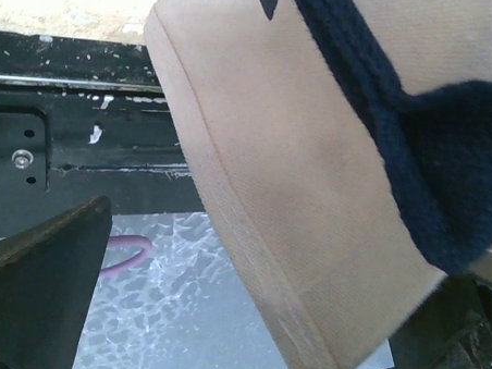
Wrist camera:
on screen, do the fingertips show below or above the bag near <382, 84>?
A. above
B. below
B
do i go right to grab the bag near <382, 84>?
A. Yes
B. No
A
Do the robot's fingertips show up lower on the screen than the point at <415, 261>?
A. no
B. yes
A
